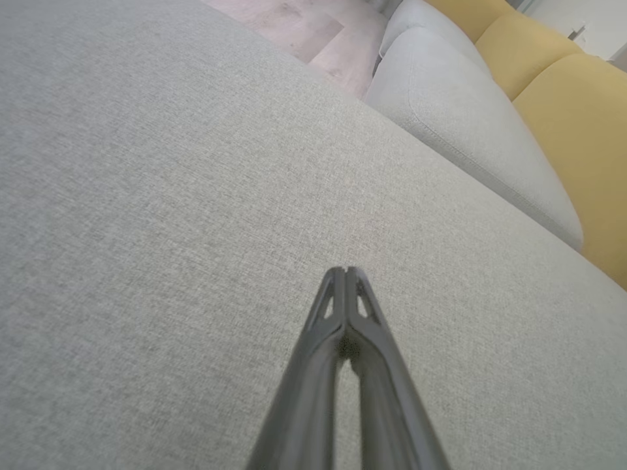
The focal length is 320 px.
What is the distance between the camera and point (96, 296)? Use cm.
Answer:
13.4 cm
Taking 54 cm as the threshold, is point (594, 170) beyond it from the camera?
Answer:
yes
Point (102, 277) — depth? Use cm.
Answer:
13.9 cm
How far is point (174, 219) from where the picture was taken? Use cm.
Answer:
16.8 cm
What is the true 3D distance from point (102, 277) to point (594, 170)? Use cm.
Answer:
111.8 cm
Estimate the distance from the camera to point (284, 34). Use cm.
Answer:
149.1 cm
